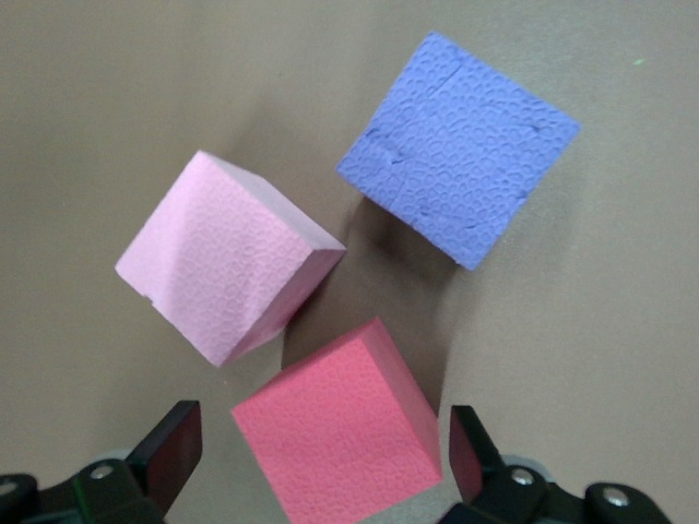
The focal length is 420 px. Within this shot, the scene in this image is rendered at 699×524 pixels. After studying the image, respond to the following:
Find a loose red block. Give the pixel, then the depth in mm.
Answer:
[338, 438], 156 mm

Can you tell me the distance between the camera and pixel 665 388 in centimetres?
19.0

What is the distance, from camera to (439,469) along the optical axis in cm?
15.4

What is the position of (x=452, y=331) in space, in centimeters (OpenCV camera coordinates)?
(4.9, 3.2, 20.7)

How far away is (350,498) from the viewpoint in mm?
155

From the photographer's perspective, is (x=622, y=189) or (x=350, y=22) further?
(x=350, y=22)

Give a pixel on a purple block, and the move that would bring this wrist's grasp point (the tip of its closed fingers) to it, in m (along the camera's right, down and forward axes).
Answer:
[459, 147], offset (0.047, -0.103, -0.019)

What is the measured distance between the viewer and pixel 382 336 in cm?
19.5

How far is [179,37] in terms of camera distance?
229mm

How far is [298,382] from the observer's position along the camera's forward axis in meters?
0.159

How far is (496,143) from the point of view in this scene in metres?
0.143

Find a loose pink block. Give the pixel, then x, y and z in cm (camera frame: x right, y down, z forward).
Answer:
(224,257), at (-4.8, -0.4, 15.9)

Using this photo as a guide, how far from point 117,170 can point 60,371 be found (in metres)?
0.123

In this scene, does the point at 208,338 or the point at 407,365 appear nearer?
the point at 208,338

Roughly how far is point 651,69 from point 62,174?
1.016ft

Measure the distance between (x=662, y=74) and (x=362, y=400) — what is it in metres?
0.194

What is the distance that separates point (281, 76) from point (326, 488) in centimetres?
19.4

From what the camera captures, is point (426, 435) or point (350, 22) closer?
point (426, 435)

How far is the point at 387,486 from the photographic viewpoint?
0.500 feet

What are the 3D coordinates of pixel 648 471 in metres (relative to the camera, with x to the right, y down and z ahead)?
(0.135, 0.094, 0.193)
